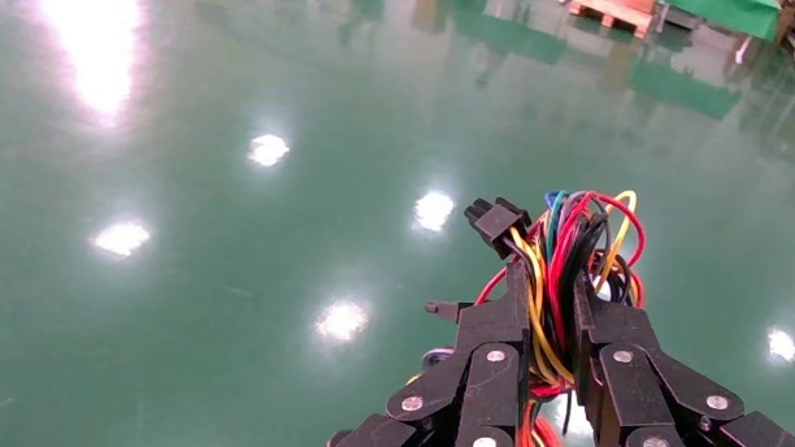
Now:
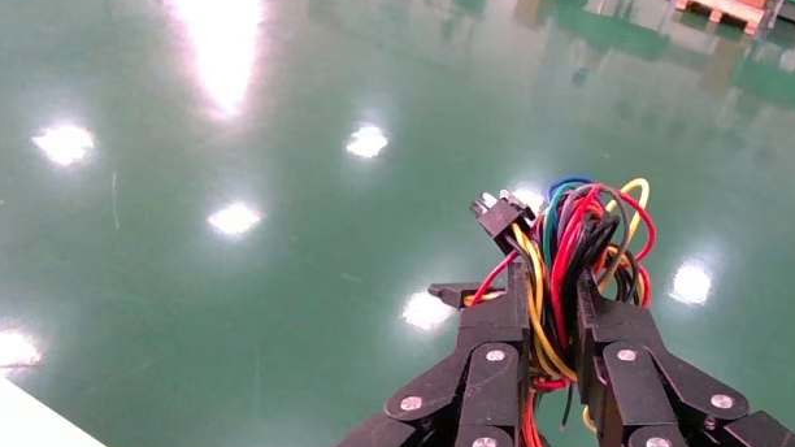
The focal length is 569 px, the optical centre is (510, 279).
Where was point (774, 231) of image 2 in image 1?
[668, 225]
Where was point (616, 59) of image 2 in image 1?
[517, 62]
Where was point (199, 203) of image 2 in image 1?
[66, 223]
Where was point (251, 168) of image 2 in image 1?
[128, 184]
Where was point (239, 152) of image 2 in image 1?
[115, 167]
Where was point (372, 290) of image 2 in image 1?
[267, 305]
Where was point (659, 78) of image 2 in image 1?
[557, 81]
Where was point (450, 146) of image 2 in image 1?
[347, 153]
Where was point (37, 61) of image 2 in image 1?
out of view
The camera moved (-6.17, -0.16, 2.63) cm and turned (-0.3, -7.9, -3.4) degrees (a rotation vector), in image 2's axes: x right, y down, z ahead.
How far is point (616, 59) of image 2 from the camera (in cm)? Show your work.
Same point in image 1: (517, 62)
Lens distortion: small
With the camera's turn undone = (517, 62) rotated by (0.3, 7.9, 3.4) degrees = (609, 59)
Parallax in x = 609 - 616 = -7 px, too small to triangulate
Estimated depth ≈ 379.7 cm
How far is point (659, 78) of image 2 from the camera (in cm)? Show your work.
Same point in image 1: (557, 81)
Lens distortion: small
With the camera's turn undone = (557, 81) rotated by (0.3, 7.9, 3.4) degrees = (650, 79)
Parallax in x = 650 - 659 = -9 px, too small to triangulate
Estimated depth ≈ 369.0 cm
